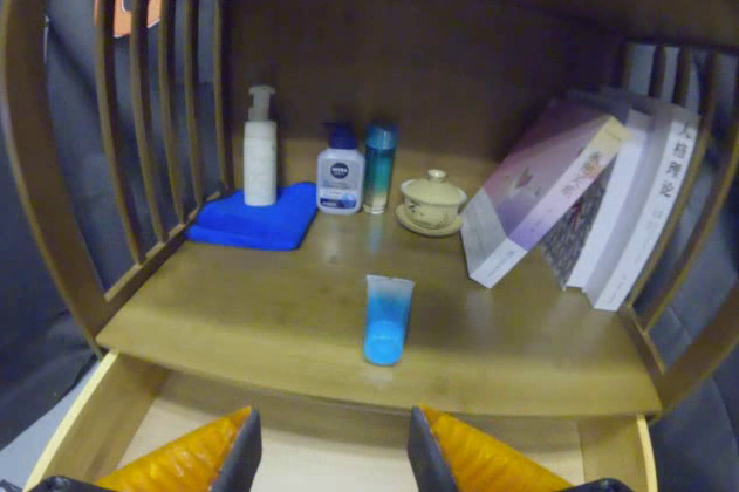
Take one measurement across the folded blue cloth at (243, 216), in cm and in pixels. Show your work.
True span ~ 14.2 cm
Opposite edges: (198, 216), (313, 216)
Apparent span = 313 - 198 = 115 px
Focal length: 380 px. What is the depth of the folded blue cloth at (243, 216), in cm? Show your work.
Depth = focal length * true span / apparent span = 380 * 14.2 / 115 = 46.9 cm
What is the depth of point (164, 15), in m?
0.27
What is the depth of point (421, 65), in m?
0.40
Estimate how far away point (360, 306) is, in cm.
35.0
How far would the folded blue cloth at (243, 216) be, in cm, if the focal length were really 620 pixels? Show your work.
Depth = focal length * true span / apparent span = 620 * 14.2 / 115 = 76.6 cm
